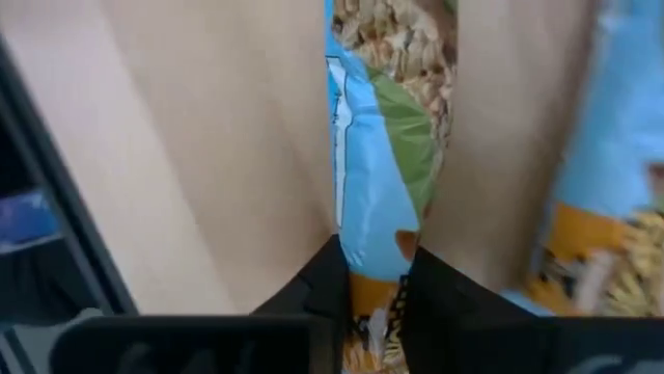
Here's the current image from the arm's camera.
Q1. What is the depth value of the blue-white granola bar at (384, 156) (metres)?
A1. 0.068 m

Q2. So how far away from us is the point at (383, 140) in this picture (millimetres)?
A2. 67 mm

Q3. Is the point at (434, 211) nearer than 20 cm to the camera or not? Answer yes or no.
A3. yes

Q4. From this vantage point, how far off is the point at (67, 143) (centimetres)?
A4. 11.1 cm

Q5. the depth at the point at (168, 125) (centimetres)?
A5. 10.2 cm

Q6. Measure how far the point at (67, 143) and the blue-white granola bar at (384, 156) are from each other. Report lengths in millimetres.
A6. 109 mm

